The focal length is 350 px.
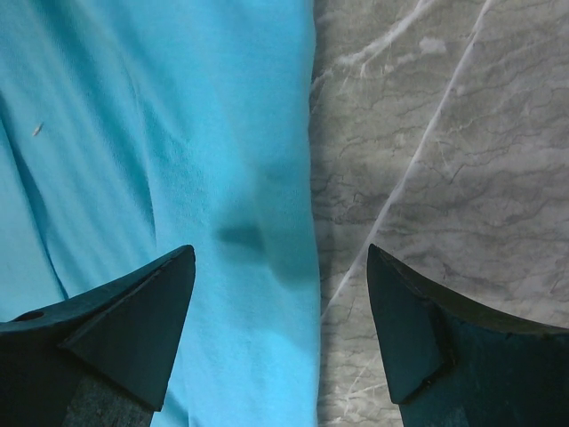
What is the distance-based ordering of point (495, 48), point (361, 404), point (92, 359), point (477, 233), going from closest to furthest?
point (92, 359) → point (495, 48) → point (477, 233) → point (361, 404)

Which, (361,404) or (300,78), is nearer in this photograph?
(300,78)

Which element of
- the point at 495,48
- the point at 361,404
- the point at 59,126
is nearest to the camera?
the point at 495,48

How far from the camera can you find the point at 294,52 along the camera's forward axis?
0.123m

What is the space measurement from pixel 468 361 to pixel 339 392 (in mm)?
149

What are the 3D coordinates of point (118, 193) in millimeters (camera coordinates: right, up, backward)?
(-85, 9, -170)

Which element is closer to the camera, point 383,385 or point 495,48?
point 495,48

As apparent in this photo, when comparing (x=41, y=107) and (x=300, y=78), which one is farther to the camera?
(x=41, y=107)

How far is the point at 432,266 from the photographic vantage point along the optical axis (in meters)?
0.153

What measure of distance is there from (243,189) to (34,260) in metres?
0.142

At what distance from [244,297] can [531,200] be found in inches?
5.15

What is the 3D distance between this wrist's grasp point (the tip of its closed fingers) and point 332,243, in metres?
0.026

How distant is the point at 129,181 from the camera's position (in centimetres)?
16.6

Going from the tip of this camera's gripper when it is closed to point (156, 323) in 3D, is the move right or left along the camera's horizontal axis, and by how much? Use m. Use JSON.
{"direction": "left", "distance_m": 0.037}

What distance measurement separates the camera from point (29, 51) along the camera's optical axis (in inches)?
5.99

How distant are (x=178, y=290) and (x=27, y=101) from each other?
12.1 centimetres

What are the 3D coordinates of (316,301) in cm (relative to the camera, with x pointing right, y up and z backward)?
(1.1, -4.2, -16.3)

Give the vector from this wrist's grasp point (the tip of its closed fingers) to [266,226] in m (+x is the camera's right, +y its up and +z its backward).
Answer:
(-0.006, 0.012, -0.002)

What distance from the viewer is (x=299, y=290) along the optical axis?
16.1 centimetres

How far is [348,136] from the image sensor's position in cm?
14.1

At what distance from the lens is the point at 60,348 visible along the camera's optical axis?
64 millimetres

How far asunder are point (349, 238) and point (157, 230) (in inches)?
3.61

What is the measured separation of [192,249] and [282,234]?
38 mm

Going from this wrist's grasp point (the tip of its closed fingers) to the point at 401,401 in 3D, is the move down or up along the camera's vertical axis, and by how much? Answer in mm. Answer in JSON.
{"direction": "down", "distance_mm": 37}

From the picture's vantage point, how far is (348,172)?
146 millimetres

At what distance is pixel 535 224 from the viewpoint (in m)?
0.137

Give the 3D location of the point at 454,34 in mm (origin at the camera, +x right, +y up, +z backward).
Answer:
(57, 62, -120)
